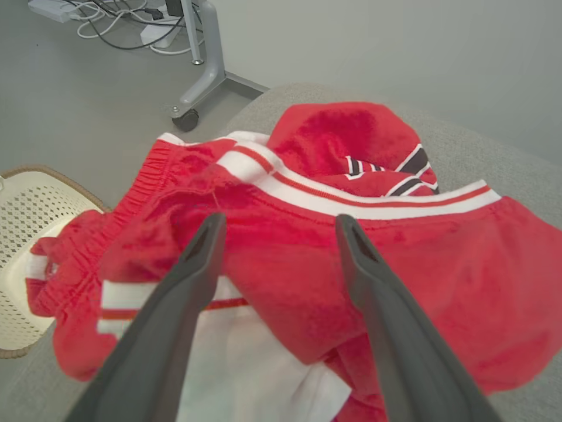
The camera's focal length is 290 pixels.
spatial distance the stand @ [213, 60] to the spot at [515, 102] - 0.695 m
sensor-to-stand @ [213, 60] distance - 0.758 m
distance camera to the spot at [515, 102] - 0.478 m
